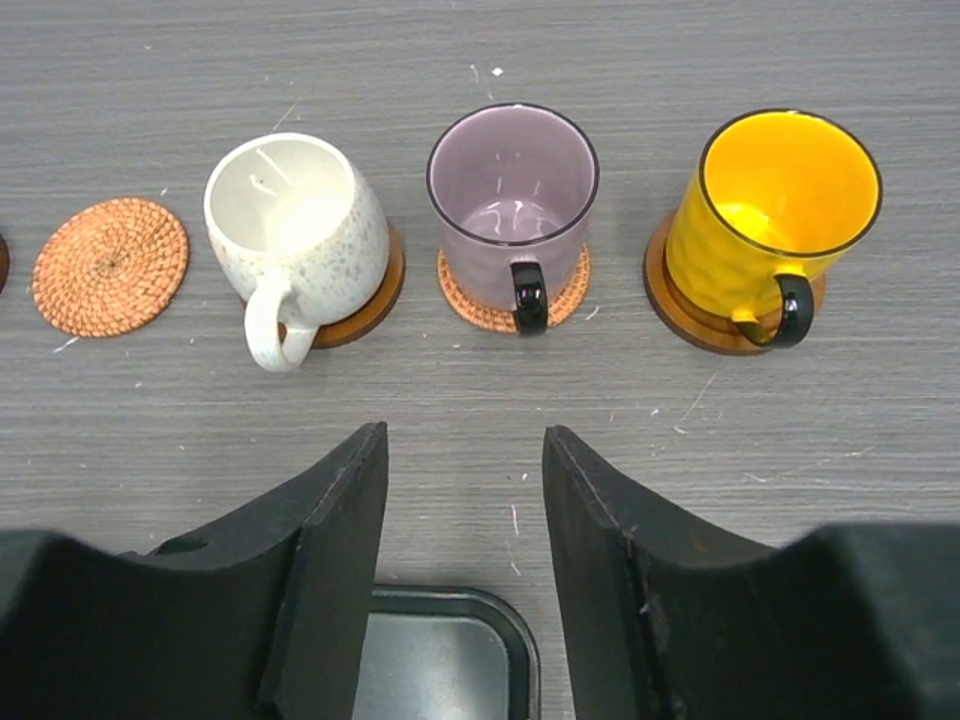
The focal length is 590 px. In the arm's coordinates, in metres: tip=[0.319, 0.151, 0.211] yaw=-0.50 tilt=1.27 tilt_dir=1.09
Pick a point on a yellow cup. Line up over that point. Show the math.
Yellow cup: pixel (785, 191)
Spot straight below the gripper: (492, 531)
Error right in the picture ≈ 0.172 m
Error up in the picture ≈ 0.180 m
Picture right, in the arm's axes = (cos(yaw), sin(yaw)) = (cos(-0.50), sin(-0.50)) = (0.878, -0.479)
Picture up, in the arm's axes = (-sin(yaw), cos(yaw)) = (0.479, 0.878)
Move = error right * picture right + error up * picture up = 0.172 * (0.878, -0.479) + 0.180 * (0.479, 0.878) = (0.237, 0.076) m
Goal = tip + move = (0.319, 0.151) + (0.237, 0.076) = (0.556, 0.227) m
Distance to move = sqrt(0.237^2 + 0.076^2) = 0.249 m
Lined up to begin with (within 0.02 m)? 0.249 >= 0.02, so no
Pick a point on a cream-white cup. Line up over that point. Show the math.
Cream-white cup: pixel (258, 206)
Spot straight below the gripper: (492, 531)
Error right in the picture ≈ -0.127 m
Error up in the picture ≈ 0.170 m
Picture right, in the arm's axes = (cos(yaw), sin(yaw)) = (cos(-0.50), sin(-0.50)) = (0.878, -0.479)
Picture up, in the arm's axes = (-sin(yaw), cos(yaw)) = (0.479, 0.878)
Move = error right * picture right + error up * picture up = -0.127 * (0.878, -0.479) + 0.170 * (0.479, 0.878) = (-0.030, 0.210) m
Goal = tip + move = (0.319, 0.151) + (-0.030, 0.210) = (0.289, 0.361) m
Distance to move = sqrt((-0.030)^2 + 0.210^2) = 0.212 m
Lined up to begin with (within 0.02 m)? 0.212 >= 0.02, so no
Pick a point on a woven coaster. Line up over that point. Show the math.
Woven coaster: pixel (108, 270)
Spot straight below the gripper: (492, 531)
Error right in the picture ≈ -0.257 m
Error up in the picture ≈ 0.171 m
Picture right, in the arm's axes = (cos(yaw), sin(yaw)) = (cos(-0.50), sin(-0.50)) = (0.878, -0.479)
Picture up, in the arm's axes = (-sin(yaw), cos(yaw)) = (0.479, 0.878)
Move = error right * picture right + error up * picture up = -0.257 * (0.878, -0.479) + 0.171 * (0.479, 0.878) = (-0.144, 0.273) m
Goal = tip + move = (0.319, 0.151) + (-0.144, 0.273) = (0.175, 0.424) m
Distance to move = sqrt((-0.144)^2 + 0.273^2) = 0.309 m
Lined up to begin with (within 0.02 m)? 0.309 >= 0.02, so no
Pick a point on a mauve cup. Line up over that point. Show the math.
Mauve cup: pixel (512, 171)
Spot straight below the gripper: (492, 531)
Error right in the picture ≈ 0.017 m
Error up in the picture ≈ 0.205 m
Picture right, in the arm's axes = (cos(yaw), sin(yaw)) = (cos(-0.50), sin(-0.50)) = (0.878, -0.479)
Picture up, in the arm's axes = (-sin(yaw), cos(yaw)) = (0.479, 0.878)
Move = error right * picture right + error up * picture up = 0.017 * (0.878, -0.479) + 0.205 * (0.479, 0.878) = (0.113, 0.172) m
Goal = tip + move = (0.319, 0.151) + (0.113, 0.172) = (0.432, 0.323) m
Distance to move = sqrt(0.113^2 + 0.172^2) = 0.206 m
Lined up to begin with (within 0.02 m)? 0.206 >= 0.02, so no
